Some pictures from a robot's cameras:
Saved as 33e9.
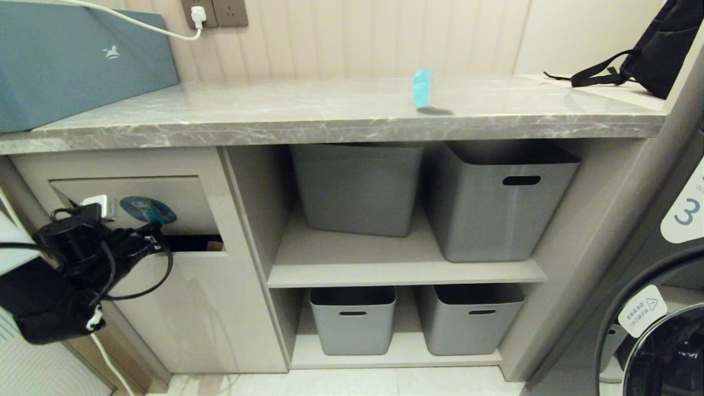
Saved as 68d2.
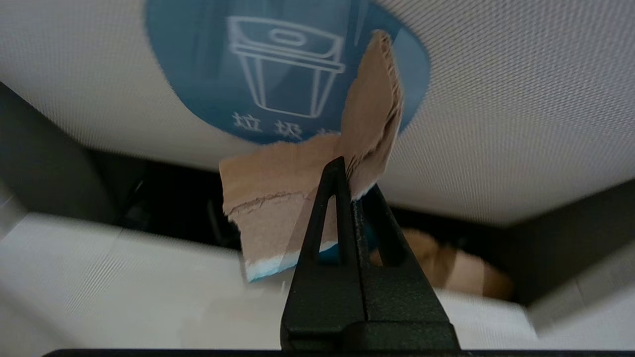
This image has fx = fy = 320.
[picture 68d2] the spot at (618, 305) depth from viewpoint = 140mm.
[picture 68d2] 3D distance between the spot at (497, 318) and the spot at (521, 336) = 14mm.
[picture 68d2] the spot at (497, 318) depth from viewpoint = 174mm.
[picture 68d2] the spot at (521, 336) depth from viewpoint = 169mm.
